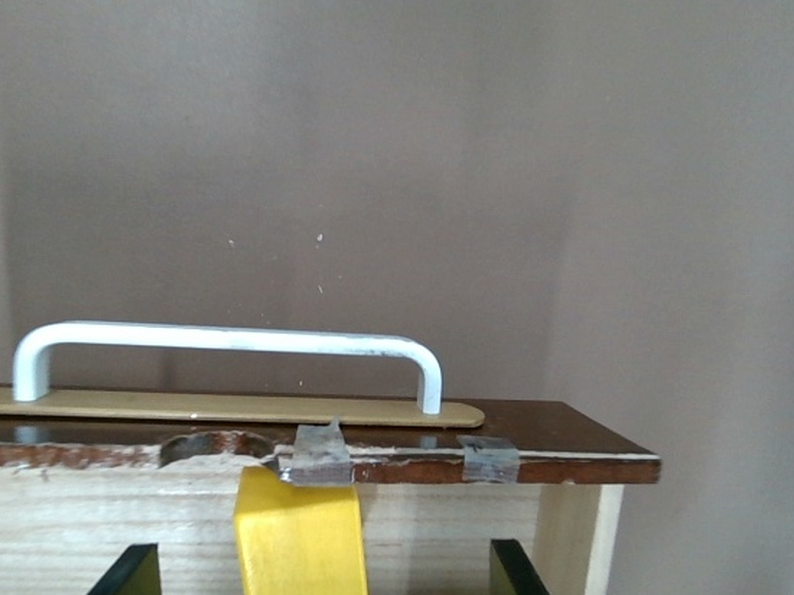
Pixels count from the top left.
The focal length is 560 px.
Is my end effector aligned on the handle at pixel (227, 340) inside 5 centimetres? Yes or no? -> No
Tell me the horizontal and vertical moves to align the end effector with the block at pixel (300, 562). Say it as you would aloud. -> Left: one centimetre; down: three centimetres
How far ahead of the fingertips, in the direction they point, is the block at pixel (300, 562)? Say it as you would aloud. -> Five centimetres
How far should the end effector advance along its axis to be level with the handle at pixel (227, 340)? Say it as you would aloud. -> Six centimetres
